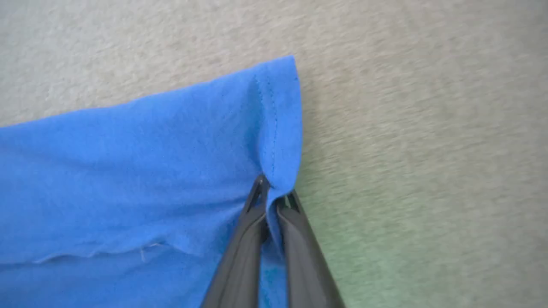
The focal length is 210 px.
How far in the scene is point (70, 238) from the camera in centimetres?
10.0

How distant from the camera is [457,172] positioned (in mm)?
99

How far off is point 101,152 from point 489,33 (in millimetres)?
218

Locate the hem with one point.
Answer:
(278, 128)

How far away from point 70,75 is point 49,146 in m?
0.051

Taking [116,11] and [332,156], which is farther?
[116,11]

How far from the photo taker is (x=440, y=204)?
99 millimetres

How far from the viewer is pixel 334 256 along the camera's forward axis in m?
0.101

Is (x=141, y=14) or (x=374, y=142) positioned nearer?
(x=374, y=142)

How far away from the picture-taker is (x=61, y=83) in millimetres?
128

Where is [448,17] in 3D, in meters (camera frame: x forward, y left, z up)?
(0.112, -0.098, 0.075)

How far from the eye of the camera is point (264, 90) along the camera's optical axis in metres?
0.097

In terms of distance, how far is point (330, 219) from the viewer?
0.102 meters

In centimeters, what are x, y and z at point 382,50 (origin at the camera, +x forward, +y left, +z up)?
(11.1, -5.9, 5.5)

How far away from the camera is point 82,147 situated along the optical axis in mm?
106

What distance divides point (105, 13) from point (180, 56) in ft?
0.239

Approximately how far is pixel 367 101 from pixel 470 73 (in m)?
0.057
